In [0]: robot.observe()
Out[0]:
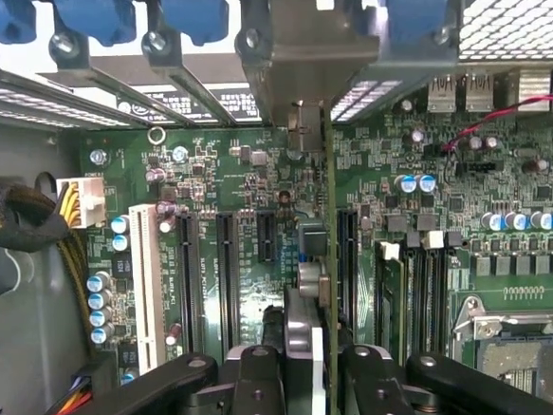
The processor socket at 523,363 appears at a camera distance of 19.7 centimeters.
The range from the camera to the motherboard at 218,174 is 19.1 centimeters.
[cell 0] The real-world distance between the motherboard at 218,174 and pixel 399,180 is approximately 9.2 centimeters.
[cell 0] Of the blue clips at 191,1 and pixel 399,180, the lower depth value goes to the blue clips at 191,1.
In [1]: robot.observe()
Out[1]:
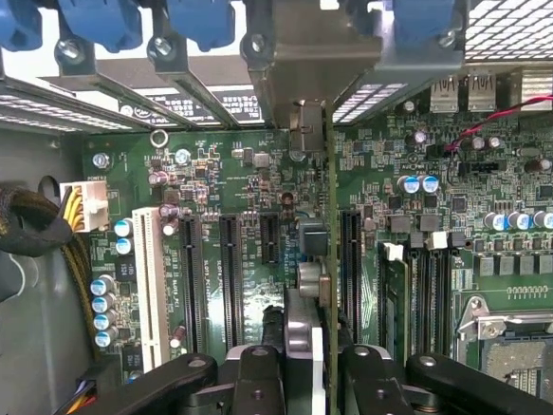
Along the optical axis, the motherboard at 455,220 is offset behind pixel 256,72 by 10.4 centimeters.
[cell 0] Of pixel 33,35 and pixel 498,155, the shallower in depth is pixel 33,35.
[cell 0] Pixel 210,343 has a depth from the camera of 19.8 centimeters.
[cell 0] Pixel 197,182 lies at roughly 19.2 centimeters from the camera.
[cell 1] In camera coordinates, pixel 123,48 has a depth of 7.7 centimeters.
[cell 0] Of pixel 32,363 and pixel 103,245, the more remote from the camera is pixel 103,245.
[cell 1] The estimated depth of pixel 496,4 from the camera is 9.7 centimeters.
